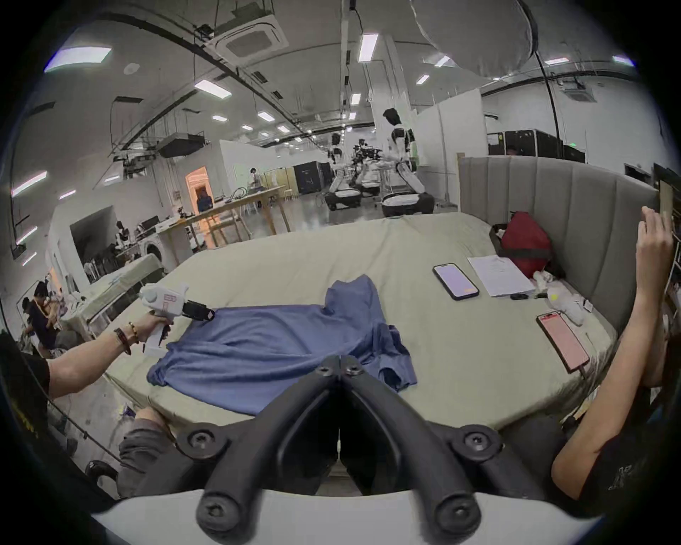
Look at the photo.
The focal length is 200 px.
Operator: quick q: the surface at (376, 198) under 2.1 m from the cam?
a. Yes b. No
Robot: b.
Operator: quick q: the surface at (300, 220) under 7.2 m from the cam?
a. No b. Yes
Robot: b.
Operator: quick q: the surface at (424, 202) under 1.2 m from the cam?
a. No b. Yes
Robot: a.
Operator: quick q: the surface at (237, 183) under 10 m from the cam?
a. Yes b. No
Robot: a.
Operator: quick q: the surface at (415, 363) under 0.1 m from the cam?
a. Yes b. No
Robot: b.
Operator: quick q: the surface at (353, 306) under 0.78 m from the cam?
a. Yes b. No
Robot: a.
